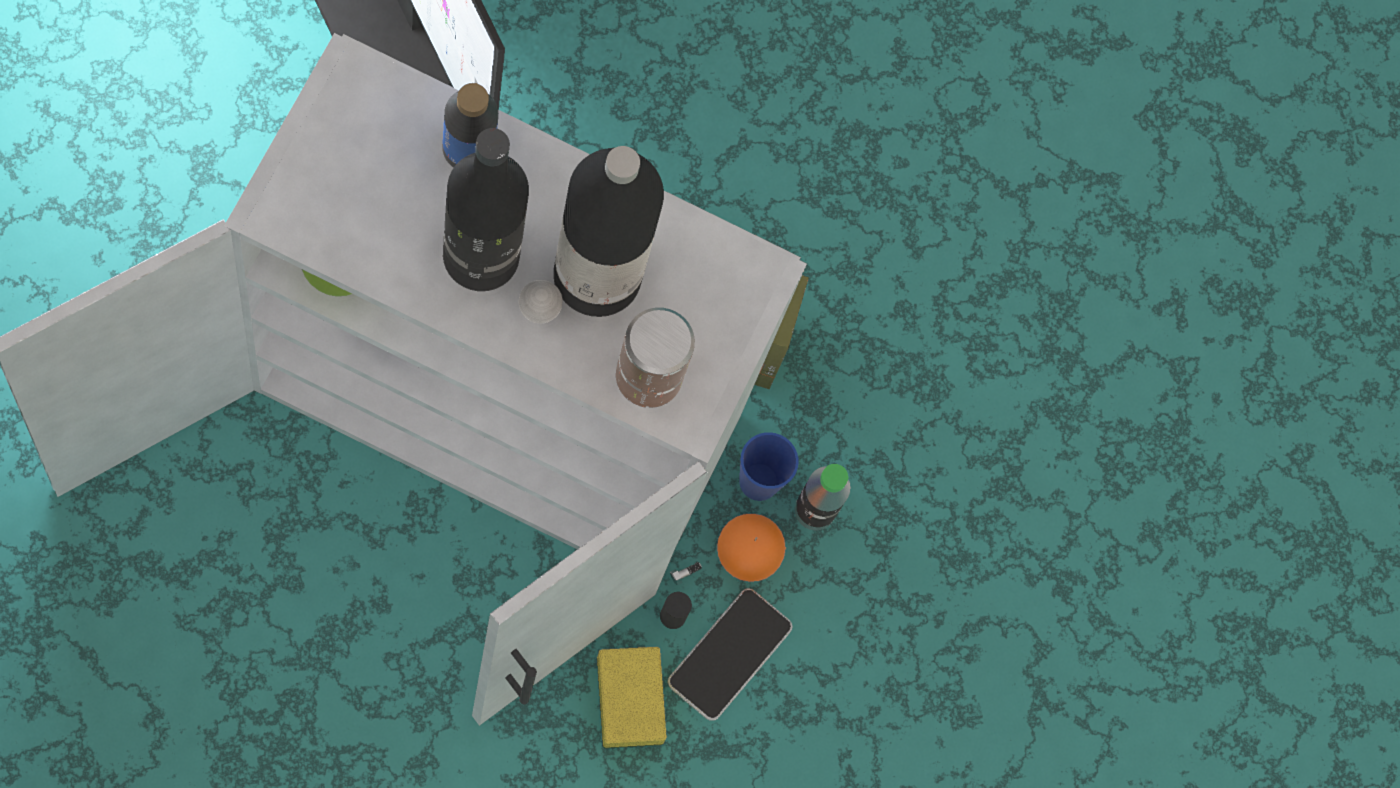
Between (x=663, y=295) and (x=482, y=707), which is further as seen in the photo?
(x=482, y=707)

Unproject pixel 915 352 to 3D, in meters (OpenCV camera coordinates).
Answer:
(0.258, -0.050, 3.464)

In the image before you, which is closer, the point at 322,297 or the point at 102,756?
the point at 322,297

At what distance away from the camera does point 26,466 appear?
3.31m

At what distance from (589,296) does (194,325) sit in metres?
0.49

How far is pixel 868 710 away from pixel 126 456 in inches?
35.47

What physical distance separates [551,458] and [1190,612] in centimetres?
82.8

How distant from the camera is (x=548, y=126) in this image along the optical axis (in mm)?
3496

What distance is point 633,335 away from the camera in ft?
8.92

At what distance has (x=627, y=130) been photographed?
3506 mm

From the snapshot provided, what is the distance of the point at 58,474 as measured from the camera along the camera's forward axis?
3226mm

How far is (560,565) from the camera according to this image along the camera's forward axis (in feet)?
9.10

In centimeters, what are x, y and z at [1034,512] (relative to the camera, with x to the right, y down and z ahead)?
(39.6, 14.0, 342.3)

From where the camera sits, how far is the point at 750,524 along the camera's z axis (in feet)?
10.87

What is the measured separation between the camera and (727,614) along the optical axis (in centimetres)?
334.0

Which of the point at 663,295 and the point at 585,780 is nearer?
the point at 663,295

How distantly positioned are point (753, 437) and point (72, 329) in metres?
0.84
